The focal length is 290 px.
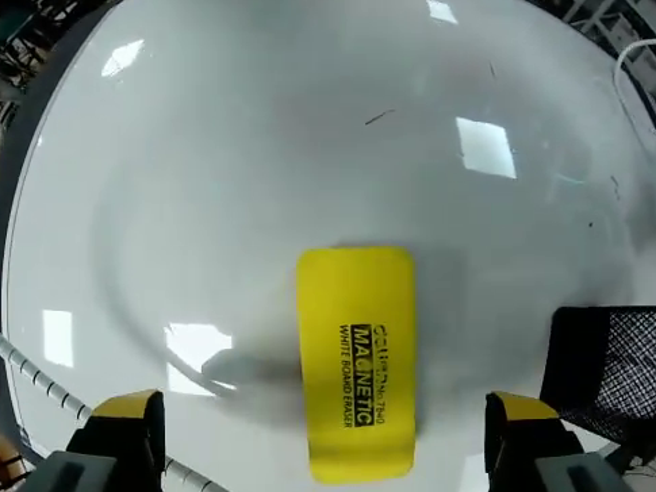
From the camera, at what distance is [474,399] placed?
0.425 feet

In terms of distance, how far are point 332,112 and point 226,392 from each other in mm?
171

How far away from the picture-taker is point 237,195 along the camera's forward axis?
0.490 ft

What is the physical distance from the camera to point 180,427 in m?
0.12

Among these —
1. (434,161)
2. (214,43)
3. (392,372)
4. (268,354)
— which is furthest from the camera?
(214,43)

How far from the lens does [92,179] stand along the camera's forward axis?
0.500ft

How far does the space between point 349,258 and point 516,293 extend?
4.24 inches

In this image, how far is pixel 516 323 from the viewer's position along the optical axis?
0.453 feet

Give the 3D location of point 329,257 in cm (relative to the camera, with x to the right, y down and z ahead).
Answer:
(0.1, 0.5, 11.9)

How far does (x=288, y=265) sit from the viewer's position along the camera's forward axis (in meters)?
0.14

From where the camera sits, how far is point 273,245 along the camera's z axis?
14.4cm

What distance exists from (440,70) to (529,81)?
0.10 m

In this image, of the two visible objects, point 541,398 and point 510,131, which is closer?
point 541,398

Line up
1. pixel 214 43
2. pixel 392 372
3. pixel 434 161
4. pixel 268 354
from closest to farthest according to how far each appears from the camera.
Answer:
1. pixel 392 372
2. pixel 268 354
3. pixel 434 161
4. pixel 214 43

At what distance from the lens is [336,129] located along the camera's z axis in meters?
0.16

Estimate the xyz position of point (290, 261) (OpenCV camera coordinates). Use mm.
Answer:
(-19, 8, 143)

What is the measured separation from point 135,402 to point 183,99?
18.7cm

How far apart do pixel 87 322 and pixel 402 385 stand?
0.19 meters

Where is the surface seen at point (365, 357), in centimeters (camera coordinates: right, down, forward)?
(1.6, 4.5, 10.9)

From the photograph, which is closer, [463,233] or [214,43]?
[463,233]

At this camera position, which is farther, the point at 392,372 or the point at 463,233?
the point at 463,233

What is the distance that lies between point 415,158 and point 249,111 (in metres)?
0.10

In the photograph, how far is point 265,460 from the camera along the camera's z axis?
122mm
